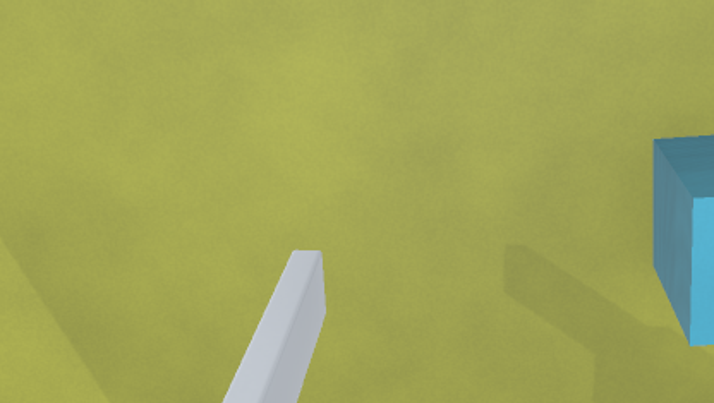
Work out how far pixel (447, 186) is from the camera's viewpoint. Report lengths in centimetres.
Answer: Approximately 17.5cm.
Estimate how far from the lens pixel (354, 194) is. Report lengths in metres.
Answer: Approximately 0.180m.
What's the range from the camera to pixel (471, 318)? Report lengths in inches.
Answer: Approximately 7.5in.
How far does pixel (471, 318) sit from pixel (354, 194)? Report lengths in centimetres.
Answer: Approximately 4.3cm.
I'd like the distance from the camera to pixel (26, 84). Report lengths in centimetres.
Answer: Approximately 17.9cm.
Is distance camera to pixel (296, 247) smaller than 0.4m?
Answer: Yes.
